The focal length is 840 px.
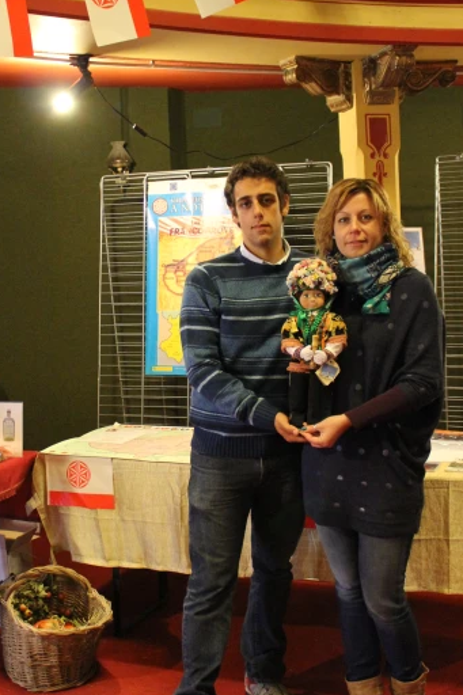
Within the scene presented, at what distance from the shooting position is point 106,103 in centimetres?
512

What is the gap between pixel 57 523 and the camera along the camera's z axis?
3.06 meters

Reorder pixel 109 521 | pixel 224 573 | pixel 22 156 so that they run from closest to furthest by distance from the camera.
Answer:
pixel 224 573
pixel 109 521
pixel 22 156

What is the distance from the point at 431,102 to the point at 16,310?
2886 mm

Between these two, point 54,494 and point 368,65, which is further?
point 368,65

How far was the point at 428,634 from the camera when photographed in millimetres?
3199

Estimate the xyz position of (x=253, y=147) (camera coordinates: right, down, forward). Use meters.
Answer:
(0.14, -1.28, 5.38)

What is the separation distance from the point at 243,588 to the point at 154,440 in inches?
36.1

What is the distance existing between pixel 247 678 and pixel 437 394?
1.14 meters

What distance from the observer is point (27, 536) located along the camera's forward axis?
10.6ft

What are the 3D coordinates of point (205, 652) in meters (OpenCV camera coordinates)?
(-0.07, 0.83, 2.33)

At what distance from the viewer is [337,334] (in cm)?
212

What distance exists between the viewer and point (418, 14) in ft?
13.3

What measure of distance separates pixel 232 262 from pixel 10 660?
154cm

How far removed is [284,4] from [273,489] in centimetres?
255

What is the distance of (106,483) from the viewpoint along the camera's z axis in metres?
2.96

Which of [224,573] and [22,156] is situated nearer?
[224,573]

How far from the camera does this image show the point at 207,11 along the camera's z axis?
2.93m

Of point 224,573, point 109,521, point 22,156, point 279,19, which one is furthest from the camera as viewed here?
point 22,156

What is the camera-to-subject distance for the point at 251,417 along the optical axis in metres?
2.18

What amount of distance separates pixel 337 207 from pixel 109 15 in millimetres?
1084

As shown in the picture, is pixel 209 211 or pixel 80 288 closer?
pixel 209 211

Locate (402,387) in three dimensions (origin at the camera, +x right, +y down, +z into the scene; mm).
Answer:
(415, 97, 2082)
